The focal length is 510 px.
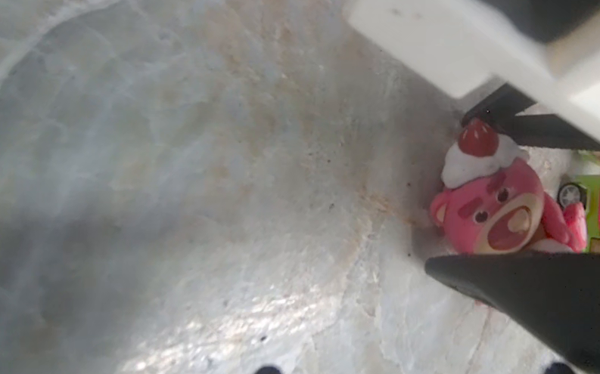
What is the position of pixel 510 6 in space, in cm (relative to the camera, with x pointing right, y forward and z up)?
(2.9, 6.3, 2.3)

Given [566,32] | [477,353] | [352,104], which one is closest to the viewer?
[566,32]

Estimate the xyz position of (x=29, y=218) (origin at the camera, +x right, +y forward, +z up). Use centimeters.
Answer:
(-5.1, 11.7, -0.4)

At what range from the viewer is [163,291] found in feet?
0.437

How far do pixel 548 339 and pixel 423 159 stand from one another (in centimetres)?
7.9

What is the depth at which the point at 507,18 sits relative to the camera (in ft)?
0.216

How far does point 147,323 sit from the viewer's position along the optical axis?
0.434 ft

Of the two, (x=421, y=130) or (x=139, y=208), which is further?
(x=421, y=130)

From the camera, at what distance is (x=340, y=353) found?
16.3 cm

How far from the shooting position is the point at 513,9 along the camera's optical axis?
6.4 cm

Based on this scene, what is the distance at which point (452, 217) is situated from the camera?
0.164 m

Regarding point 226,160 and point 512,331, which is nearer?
point 226,160

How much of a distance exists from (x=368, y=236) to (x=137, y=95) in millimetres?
78

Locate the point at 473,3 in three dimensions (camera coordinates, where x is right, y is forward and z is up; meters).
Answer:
(0.024, 0.066, 0.024)

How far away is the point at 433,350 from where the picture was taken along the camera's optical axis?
18.6cm

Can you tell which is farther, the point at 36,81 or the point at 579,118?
the point at 36,81

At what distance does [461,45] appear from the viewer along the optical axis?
7.2 cm

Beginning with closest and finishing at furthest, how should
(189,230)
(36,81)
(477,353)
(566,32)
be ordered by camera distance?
1. (566,32)
2. (36,81)
3. (189,230)
4. (477,353)

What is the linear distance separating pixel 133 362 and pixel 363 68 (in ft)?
0.300

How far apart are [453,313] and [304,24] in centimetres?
11.3

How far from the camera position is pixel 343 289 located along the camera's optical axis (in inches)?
6.36

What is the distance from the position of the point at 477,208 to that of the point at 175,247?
0.288ft
